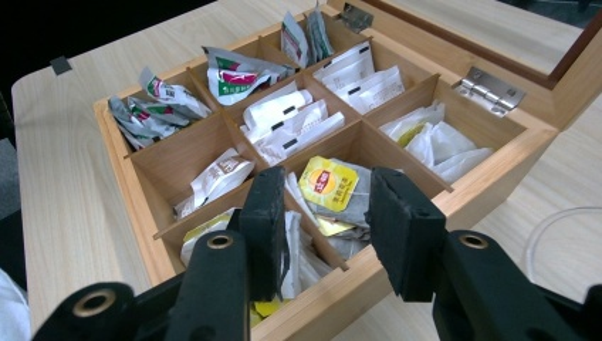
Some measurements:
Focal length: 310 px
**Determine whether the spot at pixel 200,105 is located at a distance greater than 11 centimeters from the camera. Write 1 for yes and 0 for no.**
1

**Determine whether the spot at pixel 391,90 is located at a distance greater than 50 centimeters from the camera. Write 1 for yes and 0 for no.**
0

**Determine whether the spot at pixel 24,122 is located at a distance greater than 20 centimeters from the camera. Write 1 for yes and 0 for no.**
1

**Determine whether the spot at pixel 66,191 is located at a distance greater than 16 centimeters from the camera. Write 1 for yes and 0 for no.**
1

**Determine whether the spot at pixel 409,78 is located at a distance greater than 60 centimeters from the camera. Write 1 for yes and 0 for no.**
0

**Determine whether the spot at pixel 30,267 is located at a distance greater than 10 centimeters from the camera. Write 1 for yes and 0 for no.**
1

